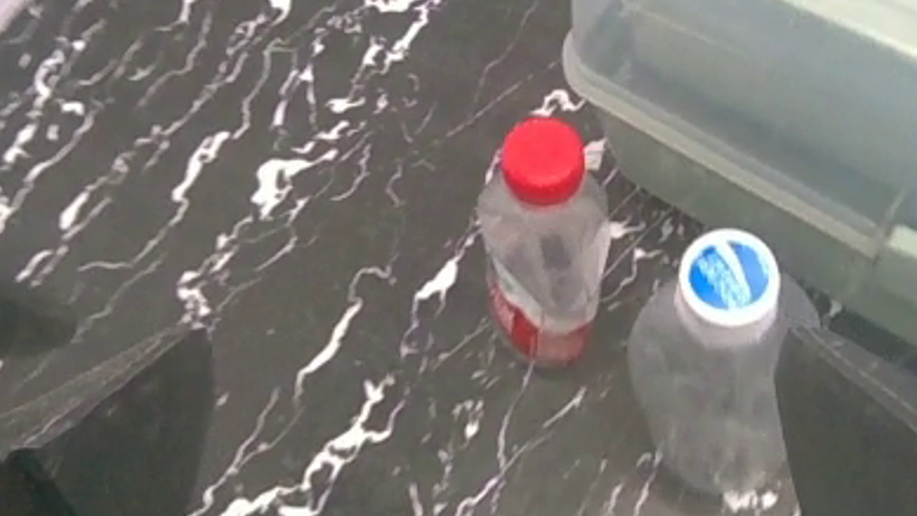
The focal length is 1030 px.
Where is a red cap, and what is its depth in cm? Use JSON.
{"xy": [543, 159], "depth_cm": 38.5}
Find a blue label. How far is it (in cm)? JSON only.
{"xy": [729, 276], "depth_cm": 30.6}
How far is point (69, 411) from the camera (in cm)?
10.7
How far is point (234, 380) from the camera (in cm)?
55.5
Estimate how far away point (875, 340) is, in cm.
49.9
